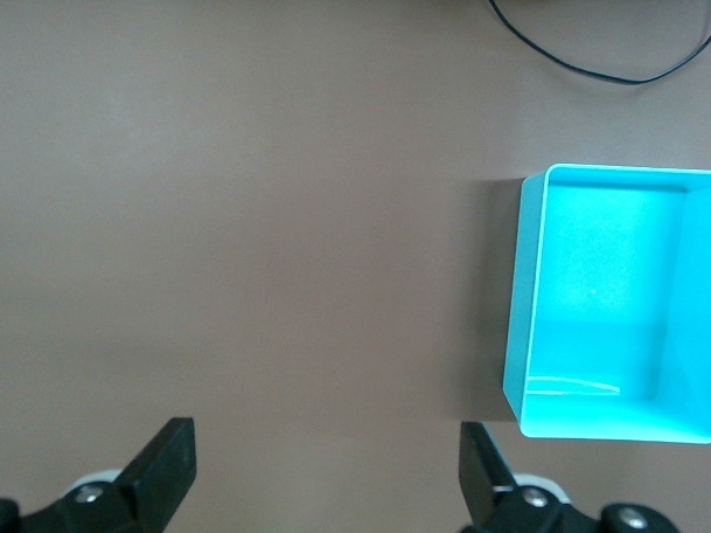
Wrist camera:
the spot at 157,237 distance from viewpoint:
23.7 in
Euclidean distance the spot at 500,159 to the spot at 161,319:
19.7 in
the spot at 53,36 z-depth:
22.2 in
